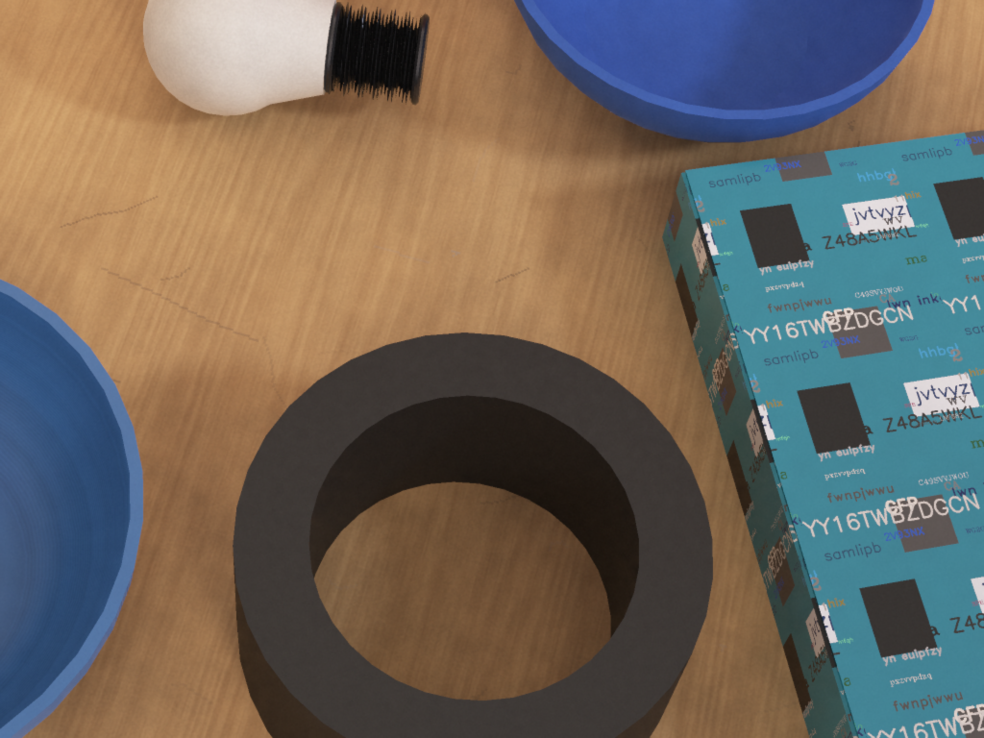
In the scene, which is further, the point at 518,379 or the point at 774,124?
the point at 774,124

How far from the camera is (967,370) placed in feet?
1.750

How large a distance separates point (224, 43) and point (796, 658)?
217 millimetres

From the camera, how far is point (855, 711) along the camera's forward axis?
487 mm

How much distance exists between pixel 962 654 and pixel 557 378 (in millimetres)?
116

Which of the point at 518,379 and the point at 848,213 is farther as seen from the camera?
the point at 848,213

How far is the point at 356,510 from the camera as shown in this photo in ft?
1.746

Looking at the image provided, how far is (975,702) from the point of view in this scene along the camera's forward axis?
491mm

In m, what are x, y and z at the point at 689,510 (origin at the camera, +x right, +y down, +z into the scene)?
(0.046, 0.033, 0.491)

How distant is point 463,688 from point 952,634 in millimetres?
118

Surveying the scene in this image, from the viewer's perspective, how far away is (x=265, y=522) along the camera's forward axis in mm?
481

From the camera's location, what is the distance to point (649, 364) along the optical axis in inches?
22.22

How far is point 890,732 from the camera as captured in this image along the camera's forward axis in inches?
19.11

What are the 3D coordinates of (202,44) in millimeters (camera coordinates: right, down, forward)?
(-76, -86, 555)

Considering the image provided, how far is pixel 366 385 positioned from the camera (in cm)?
50.0

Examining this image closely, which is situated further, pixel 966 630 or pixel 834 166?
pixel 834 166
